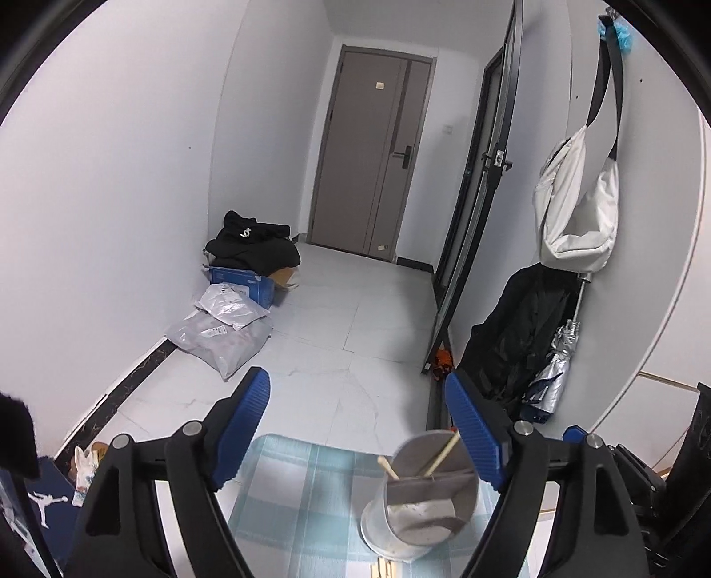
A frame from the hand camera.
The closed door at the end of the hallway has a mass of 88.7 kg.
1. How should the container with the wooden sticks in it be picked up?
Grip it gently by its sides and keep it upright so the sticks don't fall out.
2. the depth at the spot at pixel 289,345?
Roughly 1279 mm
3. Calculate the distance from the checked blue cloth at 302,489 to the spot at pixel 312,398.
Roughly 707 mm
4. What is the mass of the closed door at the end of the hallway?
88.7 kg
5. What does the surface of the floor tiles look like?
The tiles are white with faint grey marble-like veining.
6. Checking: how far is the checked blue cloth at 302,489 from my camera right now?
Roughly 329 mm
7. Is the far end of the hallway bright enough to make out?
Yes, the hallway is well lit and its far end is easy to make out.
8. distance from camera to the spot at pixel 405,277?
Roughly 2330 mm
